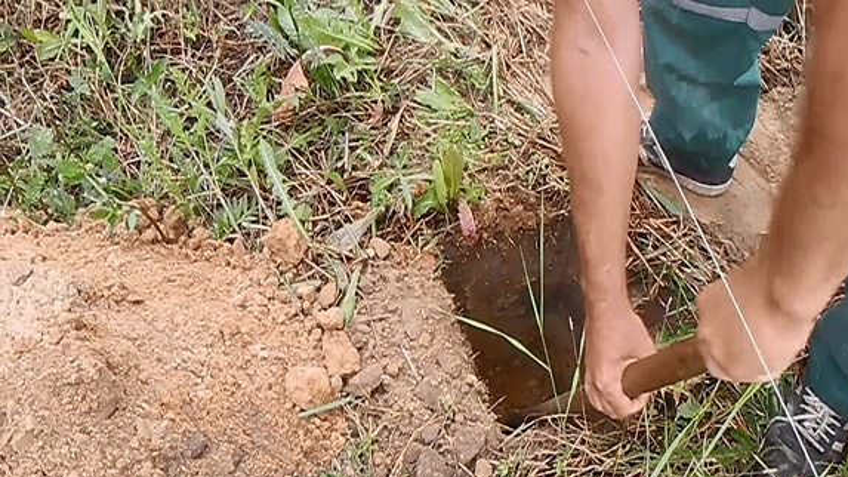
please estimate depth for the shoe sole at (687, 179)
[A] 2.74m [B] 1.35m [C] 5.57m [D] 0.66m
Answer:
[A] 2.74m
distance from camera to the black sneaker at (789, 448)?
[A] 1.10m [B] 2.41m
Answer:
[B] 2.41m
Estimate how far the white shoe lace at (819, 422) lies from the shoe sole at (687, 179) in the physical scene.
[A] 1.20m [B] 2.53m [C] 0.57m
Answer:
[C] 0.57m
Taking depth into account, what's the distance between the point at (253, 368) and the dark hole in ground at (514, 311)?
[A] 0.31m [B] 0.50m
Answer:
[B] 0.50m
From the black sneaker at (789, 448), how far is the point at (515, 94)?
[A] 1.29m [B] 1.99m [C] 0.83m
Answer:
[C] 0.83m
For this image, determine the depth of the dark hole in ground at (514, 311).
[A] 2.65m [B] 0.43m [C] 1.44m [D] 0.78m
Answer:
[A] 2.65m
